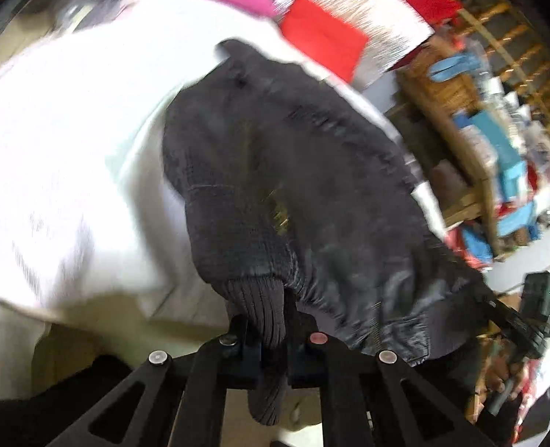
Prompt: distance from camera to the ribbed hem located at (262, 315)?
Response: 8.8 centimeters.

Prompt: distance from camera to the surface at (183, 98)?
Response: 20.7 centimeters.

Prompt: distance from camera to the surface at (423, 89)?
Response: 74.0 centimeters.

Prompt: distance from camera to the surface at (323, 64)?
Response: 76.3 centimeters.

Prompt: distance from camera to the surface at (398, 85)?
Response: 98.6 centimeters.

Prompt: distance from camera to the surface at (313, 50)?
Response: 72.4 centimeters.

